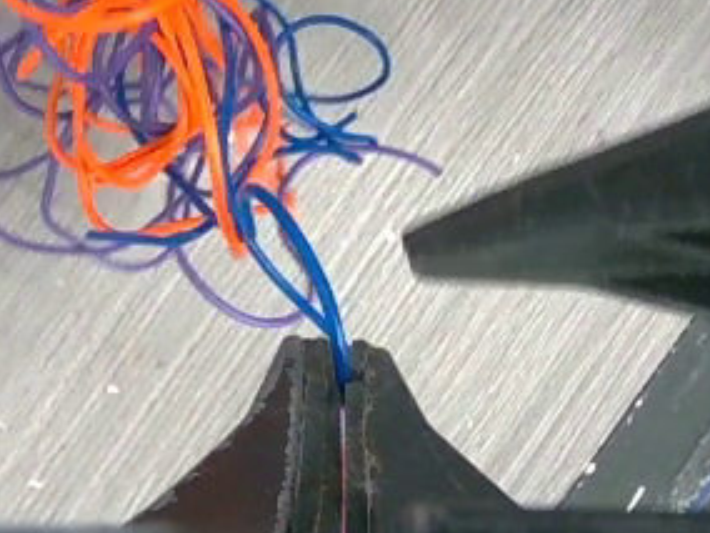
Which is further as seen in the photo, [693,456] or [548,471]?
[693,456]

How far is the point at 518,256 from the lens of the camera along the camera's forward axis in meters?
0.145

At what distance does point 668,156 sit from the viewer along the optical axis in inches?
4.86

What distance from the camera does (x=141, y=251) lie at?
275 mm

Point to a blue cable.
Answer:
[303,271]

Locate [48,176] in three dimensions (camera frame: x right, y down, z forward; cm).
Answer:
(-8.1, -2.4, 25.9)

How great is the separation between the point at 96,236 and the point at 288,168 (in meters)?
0.058

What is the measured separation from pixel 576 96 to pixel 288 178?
0.102 m

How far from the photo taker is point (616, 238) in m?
0.135

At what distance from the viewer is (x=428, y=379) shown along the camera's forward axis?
32.9cm

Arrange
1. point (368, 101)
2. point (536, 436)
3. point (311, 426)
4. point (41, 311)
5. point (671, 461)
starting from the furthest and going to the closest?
1. point (671, 461)
2. point (536, 436)
3. point (368, 101)
4. point (41, 311)
5. point (311, 426)

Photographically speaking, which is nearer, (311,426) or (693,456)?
(311,426)

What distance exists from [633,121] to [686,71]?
2.6 cm

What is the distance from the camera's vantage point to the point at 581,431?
363mm

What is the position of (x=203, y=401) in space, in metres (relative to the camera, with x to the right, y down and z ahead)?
(-0.045, 0.040, 0.297)

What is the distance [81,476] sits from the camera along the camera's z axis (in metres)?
0.288

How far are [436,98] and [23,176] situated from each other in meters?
0.123

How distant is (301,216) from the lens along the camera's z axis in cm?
29.2
